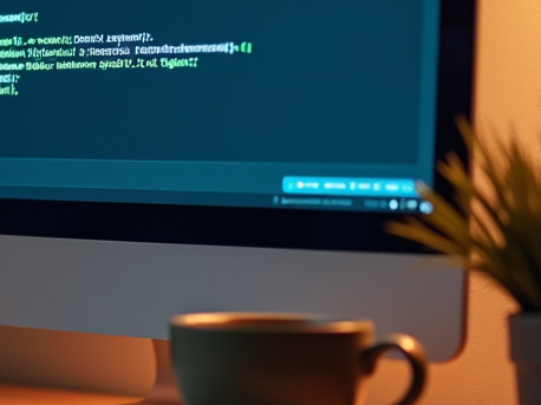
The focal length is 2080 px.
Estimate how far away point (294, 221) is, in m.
1.23
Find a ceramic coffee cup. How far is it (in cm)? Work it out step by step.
Position in the image: (282, 380)
Edges: (176, 378), (425, 380)
Size in the image = sqrt((425 - 176)^2 + (380 - 378)^2) = 249 px
Actual size: about 13.0 cm
Distance = focal length * actual size / size in the image = 2080 * 13.0 / 249 = 108.6 cm
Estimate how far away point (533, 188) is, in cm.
109.8
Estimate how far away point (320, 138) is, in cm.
123.0
